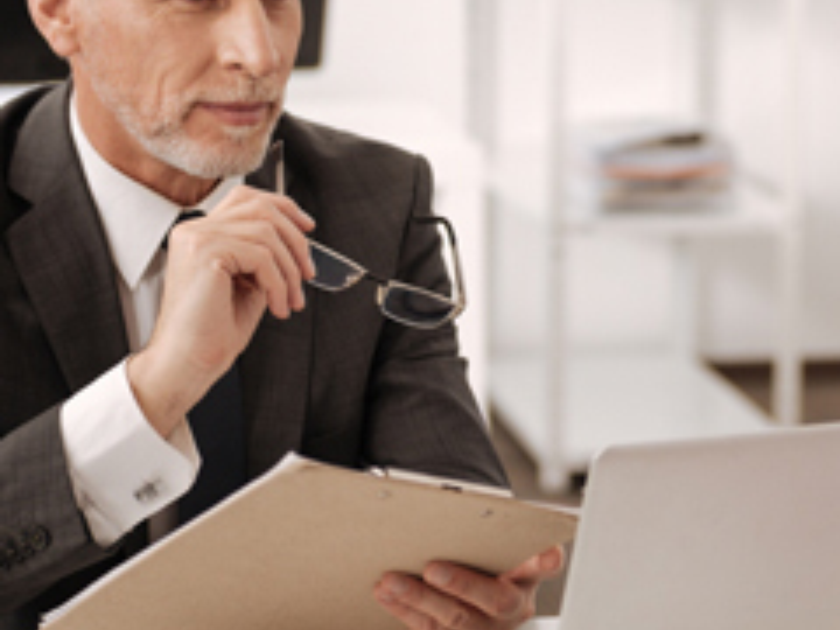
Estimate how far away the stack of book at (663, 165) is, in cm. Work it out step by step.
Edge pixels: (594, 173), (734, 168)
Actual size ≈ 24.3 cm
Apparent size = sqrt((734 - 594)^2 + (173 - 168)^2) = 140 px
Focal length ≈ 4470 px
Distance = focal length * actual size / apparent size = 4470 * 24.3 / 140 = 775.9 cm
